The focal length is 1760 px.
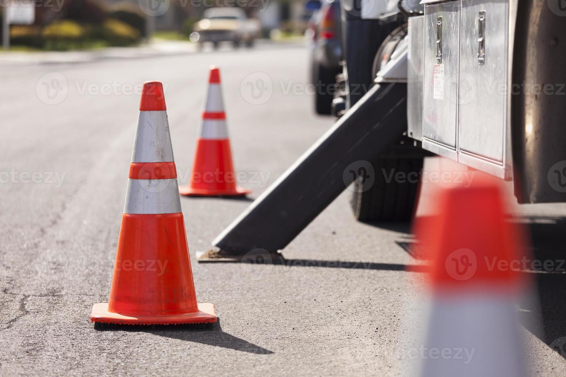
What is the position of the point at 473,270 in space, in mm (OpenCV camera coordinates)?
(1037, 447, 9624)

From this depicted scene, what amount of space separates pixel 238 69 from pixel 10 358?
47.7m

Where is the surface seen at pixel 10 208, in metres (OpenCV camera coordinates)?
(-2.17, 0.16, 14.03)

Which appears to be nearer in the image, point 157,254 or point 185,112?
point 157,254

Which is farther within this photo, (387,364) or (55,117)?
(55,117)

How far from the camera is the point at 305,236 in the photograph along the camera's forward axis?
12.3m

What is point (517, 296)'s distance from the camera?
9.03 metres

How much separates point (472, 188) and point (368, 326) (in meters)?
4.08

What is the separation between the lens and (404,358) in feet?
23.5

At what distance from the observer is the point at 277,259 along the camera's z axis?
1056 centimetres

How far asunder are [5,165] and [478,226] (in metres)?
8.42

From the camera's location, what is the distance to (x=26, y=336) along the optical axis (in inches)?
302

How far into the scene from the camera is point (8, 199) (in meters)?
14.8

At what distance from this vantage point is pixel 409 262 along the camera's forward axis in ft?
34.7

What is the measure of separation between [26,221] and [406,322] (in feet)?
17.9

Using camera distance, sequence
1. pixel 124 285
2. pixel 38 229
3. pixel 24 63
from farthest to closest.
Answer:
pixel 24 63 > pixel 38 229 > pixel 124 285

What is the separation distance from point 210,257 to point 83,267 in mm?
818

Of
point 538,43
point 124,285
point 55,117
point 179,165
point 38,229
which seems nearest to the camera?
point 538,43

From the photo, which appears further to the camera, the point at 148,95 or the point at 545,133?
the point at 148,95

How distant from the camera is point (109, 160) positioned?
63.2ft

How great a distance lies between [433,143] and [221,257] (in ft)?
7.03

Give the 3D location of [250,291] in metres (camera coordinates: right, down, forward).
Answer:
(-0.17, 0.54, 9.27)

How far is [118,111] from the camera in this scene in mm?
30740
